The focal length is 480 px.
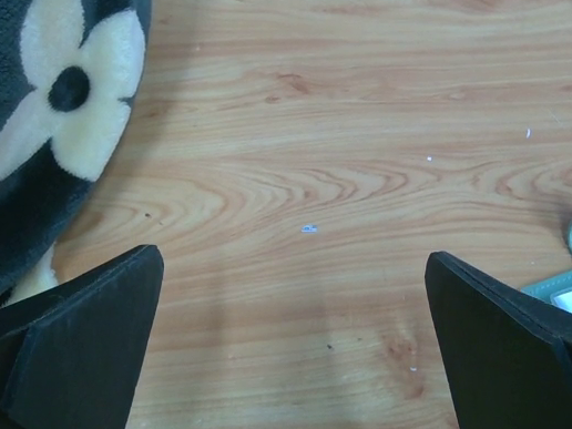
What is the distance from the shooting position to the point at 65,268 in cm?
24.2

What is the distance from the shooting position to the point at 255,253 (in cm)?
24.3

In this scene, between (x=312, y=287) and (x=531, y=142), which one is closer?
(x=312, y=287)

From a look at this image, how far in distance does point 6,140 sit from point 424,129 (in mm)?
215

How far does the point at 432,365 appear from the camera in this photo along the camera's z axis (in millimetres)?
213

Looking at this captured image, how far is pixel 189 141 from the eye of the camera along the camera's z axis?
282 mm

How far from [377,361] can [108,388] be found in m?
0.13

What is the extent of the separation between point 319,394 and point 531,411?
13.3cm

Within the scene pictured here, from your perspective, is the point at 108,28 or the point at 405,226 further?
the point at 405,226

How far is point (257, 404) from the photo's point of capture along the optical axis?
20.7 cm

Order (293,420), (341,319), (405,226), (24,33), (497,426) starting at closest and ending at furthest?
(497,426), (24,33), (293,420), (341,319), (405,226)

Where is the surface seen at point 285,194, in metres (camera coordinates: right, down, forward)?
(0.000, -0.011, 0.261)

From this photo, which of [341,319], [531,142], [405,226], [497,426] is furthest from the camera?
[531,142]

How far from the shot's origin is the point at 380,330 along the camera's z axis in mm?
221

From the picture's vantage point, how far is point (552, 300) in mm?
209

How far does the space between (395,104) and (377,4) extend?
3.86 inches

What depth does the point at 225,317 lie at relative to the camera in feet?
0.74

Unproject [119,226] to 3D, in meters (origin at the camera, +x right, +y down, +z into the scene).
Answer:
(-0.088, 0.006, 0.253)

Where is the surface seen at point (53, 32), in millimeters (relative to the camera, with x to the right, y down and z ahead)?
(-92, -72, 186)

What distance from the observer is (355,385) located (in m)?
0.21

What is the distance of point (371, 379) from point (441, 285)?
9.3 centimetres

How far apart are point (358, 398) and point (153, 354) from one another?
0.09m

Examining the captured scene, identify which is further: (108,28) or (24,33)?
(108,28)
